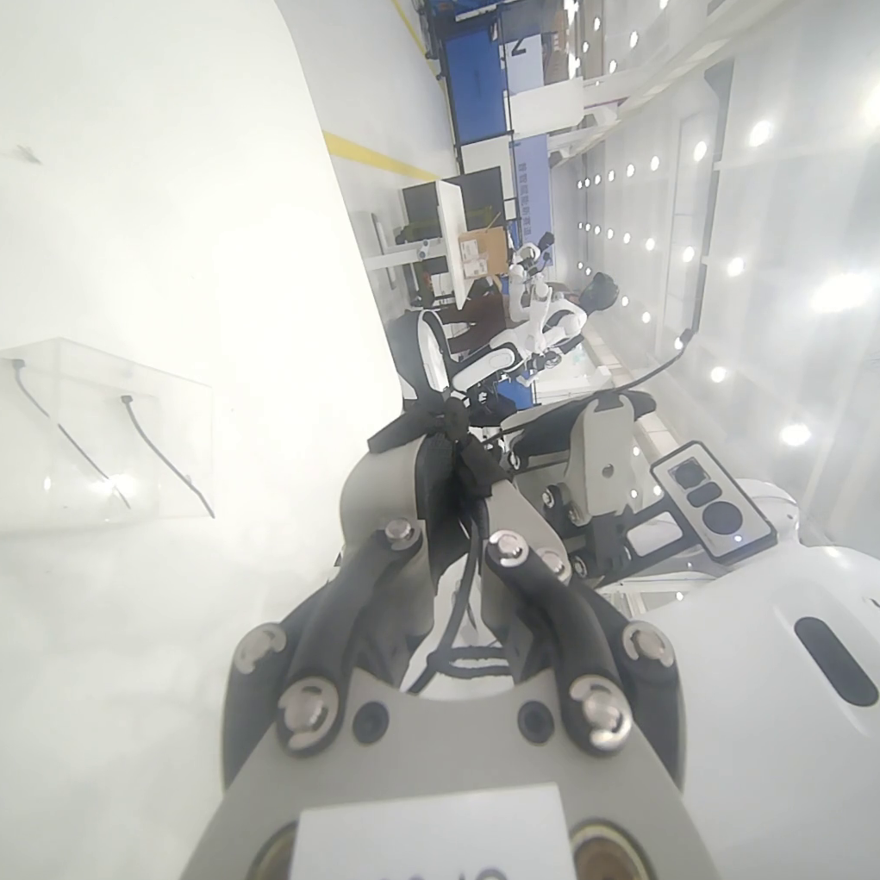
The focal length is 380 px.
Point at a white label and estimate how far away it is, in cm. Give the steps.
Pixel: (489, 848)
Opposite edges: (296, 845), (569, 845)
Size in the image = 569 - 296 = 273 px
Physical size: about 3.4 cm
Depth = focal length * physical size / size in the image = 380 * 3.4 / 273 = 4.7 cm
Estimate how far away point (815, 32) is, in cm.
328.4
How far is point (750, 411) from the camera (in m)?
4.65
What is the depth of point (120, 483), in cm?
24.5
